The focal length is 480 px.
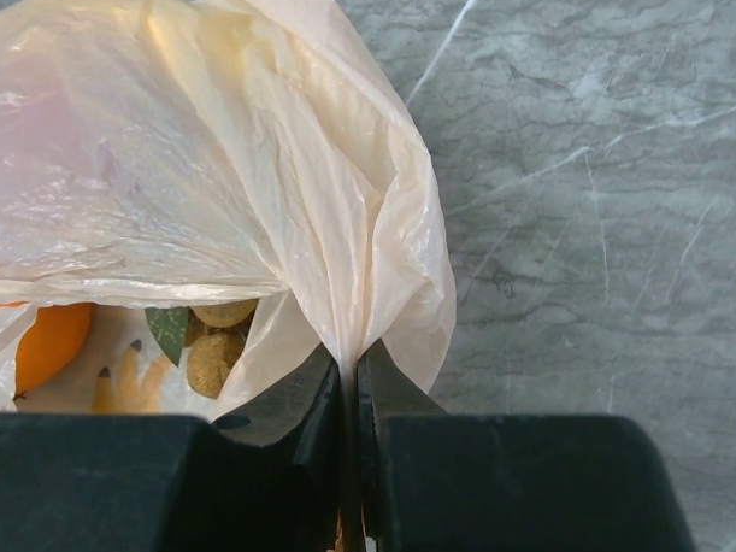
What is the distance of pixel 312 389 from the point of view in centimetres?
9.2

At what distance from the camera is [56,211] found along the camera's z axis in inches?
6.58

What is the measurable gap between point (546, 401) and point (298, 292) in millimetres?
132

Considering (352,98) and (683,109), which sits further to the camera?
(683,109)

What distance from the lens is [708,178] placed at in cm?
19.7

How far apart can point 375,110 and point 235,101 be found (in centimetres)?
4.9

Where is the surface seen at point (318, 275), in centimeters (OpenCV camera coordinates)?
(-1.4, 0.0, 13.7)

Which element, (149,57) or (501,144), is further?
(501,144)

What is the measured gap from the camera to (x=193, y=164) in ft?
0.530

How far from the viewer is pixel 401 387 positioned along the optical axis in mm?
94

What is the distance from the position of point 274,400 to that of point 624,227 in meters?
0.180

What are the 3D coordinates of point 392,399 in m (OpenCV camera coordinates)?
(0.004, 0.023, 0.088)

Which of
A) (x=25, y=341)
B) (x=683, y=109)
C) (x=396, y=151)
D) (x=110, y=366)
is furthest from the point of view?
(x=110, y=366)

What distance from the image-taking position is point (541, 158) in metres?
0.215

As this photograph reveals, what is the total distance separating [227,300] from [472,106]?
148mm

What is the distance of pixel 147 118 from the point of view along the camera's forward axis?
0.167 meters

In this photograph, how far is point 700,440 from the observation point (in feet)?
0.630
